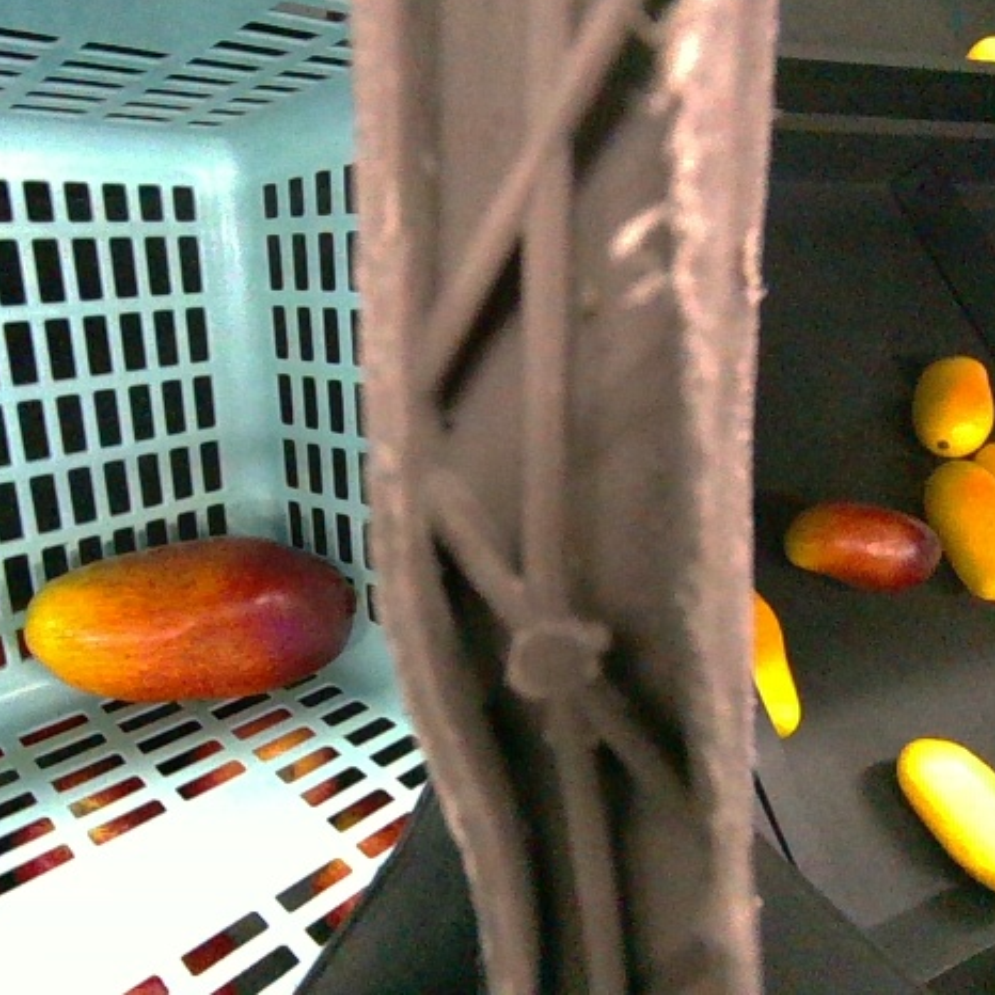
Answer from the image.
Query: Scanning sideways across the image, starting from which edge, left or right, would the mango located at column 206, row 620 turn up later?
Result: right
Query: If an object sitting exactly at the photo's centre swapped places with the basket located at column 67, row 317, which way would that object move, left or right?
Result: left
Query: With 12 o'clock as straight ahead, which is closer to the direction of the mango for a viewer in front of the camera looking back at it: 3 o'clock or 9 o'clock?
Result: 3 o'clock
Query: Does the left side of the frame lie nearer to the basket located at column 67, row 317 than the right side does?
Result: yes
